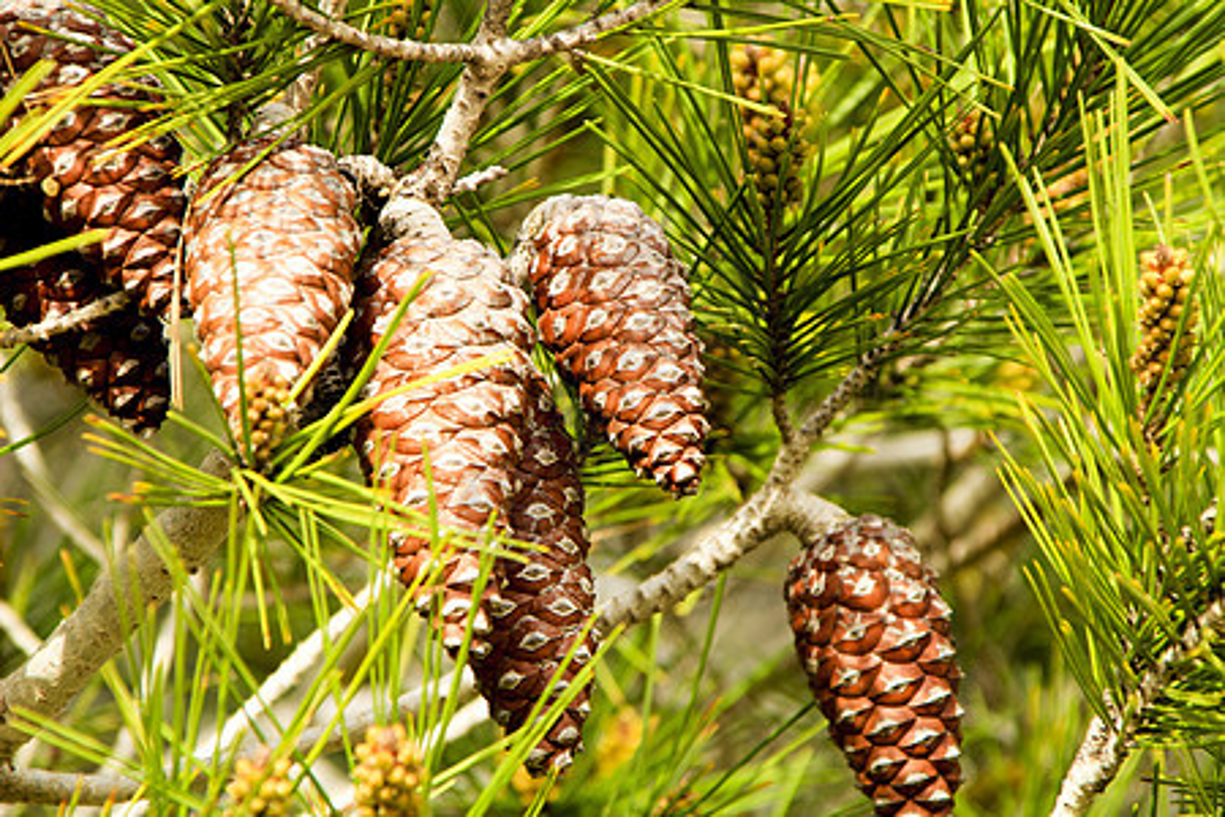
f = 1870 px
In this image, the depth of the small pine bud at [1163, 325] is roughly 0.444 m.
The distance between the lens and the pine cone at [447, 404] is 0.405 m.
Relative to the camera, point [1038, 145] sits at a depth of 0.526 m.
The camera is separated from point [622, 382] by 0.440 m.
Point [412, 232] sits 0.439 m from the camera.
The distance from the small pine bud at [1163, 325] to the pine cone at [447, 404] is 0.172 m.
